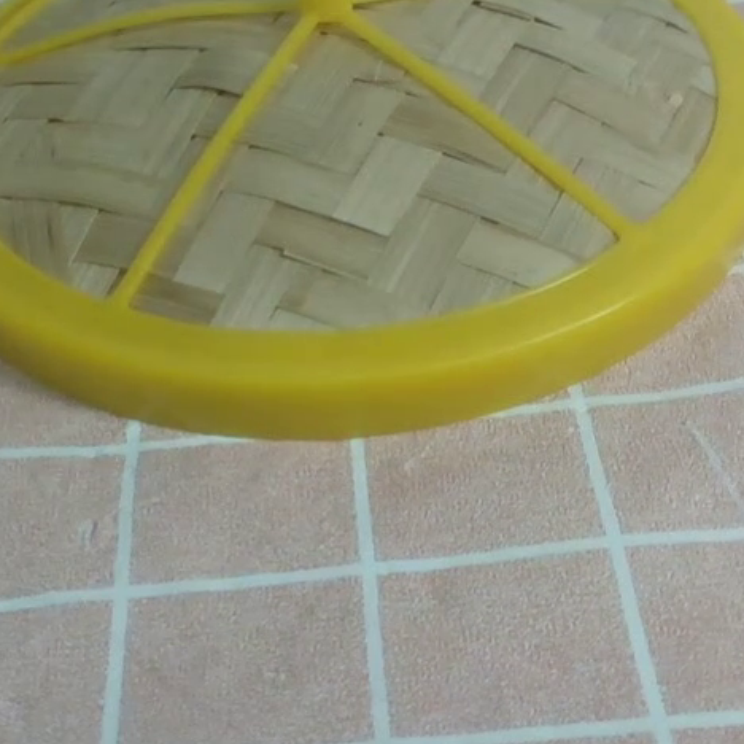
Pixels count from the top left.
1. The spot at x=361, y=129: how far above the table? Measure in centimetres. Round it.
Its height is 3 cm.
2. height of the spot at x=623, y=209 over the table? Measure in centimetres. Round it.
Its height is 2 cm.
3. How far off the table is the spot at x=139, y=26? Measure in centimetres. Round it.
It's 3 cm up.
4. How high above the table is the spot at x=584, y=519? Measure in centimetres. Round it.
Its height is 0 cm.
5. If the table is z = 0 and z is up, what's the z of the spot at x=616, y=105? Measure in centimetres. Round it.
It's 2 cm up.
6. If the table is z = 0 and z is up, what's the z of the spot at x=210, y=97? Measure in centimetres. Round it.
It's 3 cm up.
